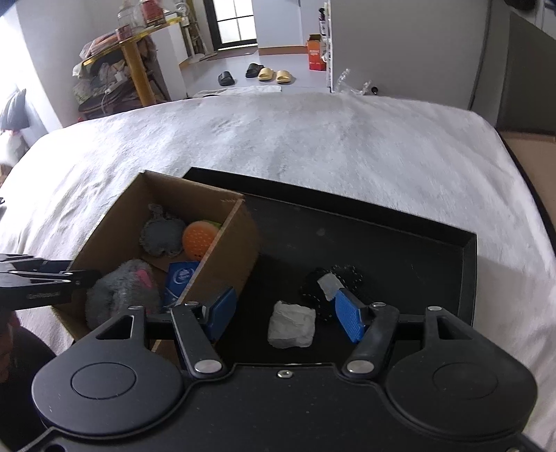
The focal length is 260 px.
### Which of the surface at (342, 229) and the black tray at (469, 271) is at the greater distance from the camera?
surface at (342, 229)

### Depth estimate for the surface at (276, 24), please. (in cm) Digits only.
184

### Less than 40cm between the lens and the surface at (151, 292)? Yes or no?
Yes

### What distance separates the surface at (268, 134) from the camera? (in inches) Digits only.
18

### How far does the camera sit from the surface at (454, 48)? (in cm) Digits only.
88

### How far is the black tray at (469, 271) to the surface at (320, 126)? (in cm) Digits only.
36

